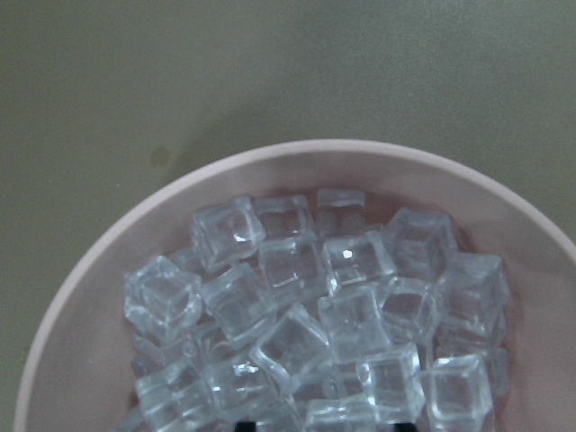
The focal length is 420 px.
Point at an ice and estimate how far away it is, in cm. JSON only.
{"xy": [229, 233], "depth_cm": 16.7}
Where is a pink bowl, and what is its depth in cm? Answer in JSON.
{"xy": [76, 380], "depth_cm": 15.5}
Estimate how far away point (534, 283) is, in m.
0.152
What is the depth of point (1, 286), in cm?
22.6
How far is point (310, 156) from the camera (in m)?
0.136
